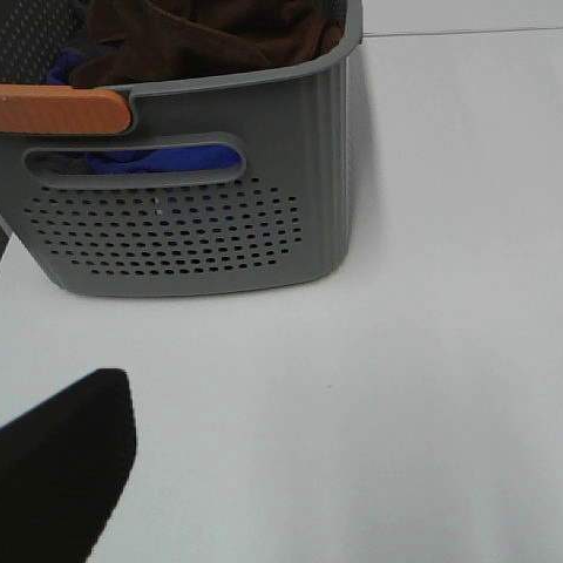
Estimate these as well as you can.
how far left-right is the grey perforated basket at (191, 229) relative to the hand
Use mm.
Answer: 108 to the left
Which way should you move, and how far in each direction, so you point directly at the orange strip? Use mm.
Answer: 147 to the left, then 39 up
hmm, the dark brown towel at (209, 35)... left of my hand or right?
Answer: left
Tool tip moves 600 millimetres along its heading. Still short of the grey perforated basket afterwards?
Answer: Nope.
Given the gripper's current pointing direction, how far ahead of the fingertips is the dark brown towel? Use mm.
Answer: 358
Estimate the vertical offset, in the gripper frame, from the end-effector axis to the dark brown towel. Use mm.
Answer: 72 up
